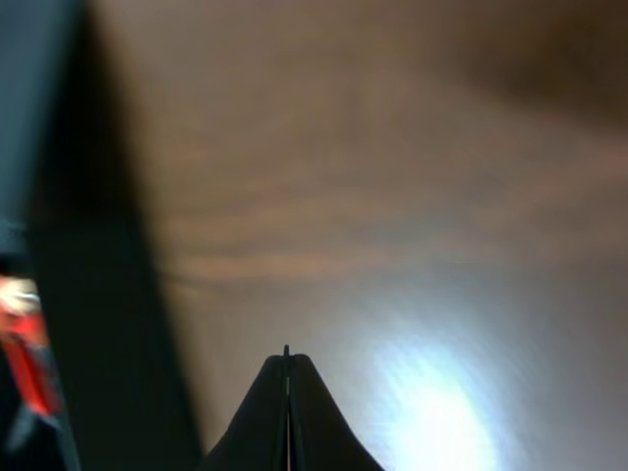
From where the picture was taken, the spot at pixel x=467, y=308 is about 192mm away.
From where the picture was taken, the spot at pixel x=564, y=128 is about 168mm away.
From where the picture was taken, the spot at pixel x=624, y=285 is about 165mm away.
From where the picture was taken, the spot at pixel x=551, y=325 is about 178mm away.
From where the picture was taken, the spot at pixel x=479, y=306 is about 190mm away.
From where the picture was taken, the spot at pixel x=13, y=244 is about 209mm away.
